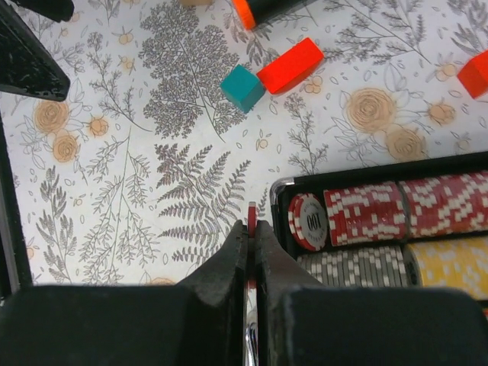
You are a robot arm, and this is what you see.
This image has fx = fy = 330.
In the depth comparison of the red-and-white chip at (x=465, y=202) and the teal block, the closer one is the red-and-white chip.
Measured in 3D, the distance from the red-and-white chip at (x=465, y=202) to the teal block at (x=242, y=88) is 18 cm.
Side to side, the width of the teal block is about 3 cm.
